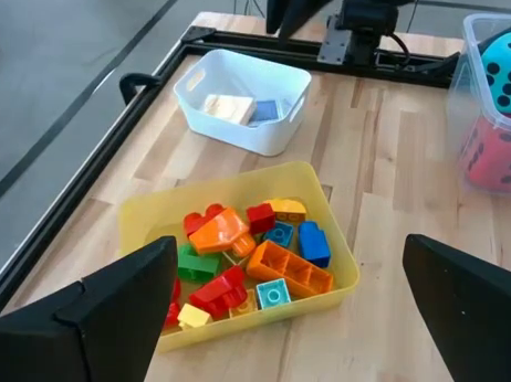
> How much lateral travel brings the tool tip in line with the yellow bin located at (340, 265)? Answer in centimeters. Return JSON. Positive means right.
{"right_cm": 8.3}
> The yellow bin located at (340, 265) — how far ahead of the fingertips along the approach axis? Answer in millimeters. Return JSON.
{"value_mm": 270}
